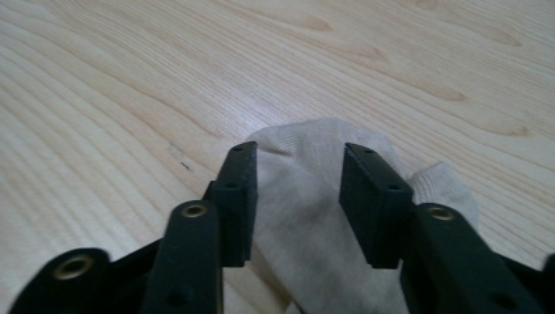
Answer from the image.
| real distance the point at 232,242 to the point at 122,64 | 133 mm |
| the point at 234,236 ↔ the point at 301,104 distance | 90 mm |
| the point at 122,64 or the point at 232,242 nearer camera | the point at 232,242 |
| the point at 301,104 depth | 146 mm |
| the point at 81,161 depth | 132 mm |
